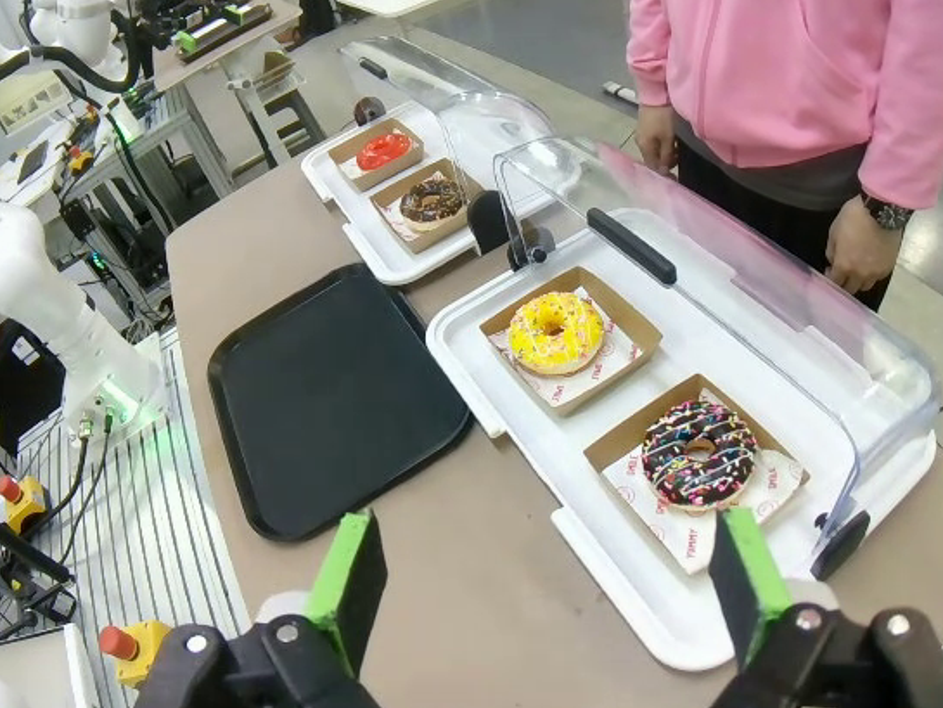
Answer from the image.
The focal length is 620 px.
### With pixel x growing to the right, is the x of the sprinkle donut located at (701,447) minus the x of the yellow donut located at (554,336) positive or negative?
Positive

### With x set to the sprinkle donut located at (701,447)'s center column, would img[:, :x] contain the yellow donut located at (554,336)'s center?
Yes

### A scan reads the image's pixels row by row starting from the bottom. Which does it reach first, the sprinkle donut located at (701,447) or the yellow donut located at (554,336)?
The sprinkle donut

### Which side of the image centre has room free of the white tray located at (670,605), right or left?
Left

